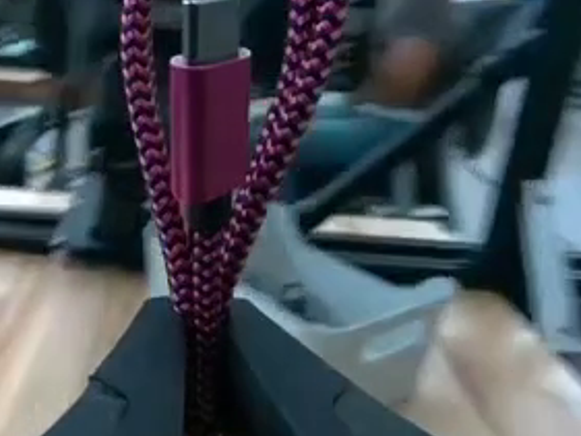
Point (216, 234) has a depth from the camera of 95 millimetres.
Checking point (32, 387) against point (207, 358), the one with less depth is point (207, 358).
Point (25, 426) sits 401 millimetres from the camera.
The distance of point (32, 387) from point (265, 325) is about 397 millimetres.
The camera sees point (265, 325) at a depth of 95 millimetres.
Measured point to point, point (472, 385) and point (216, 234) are 470 millimetres apart.
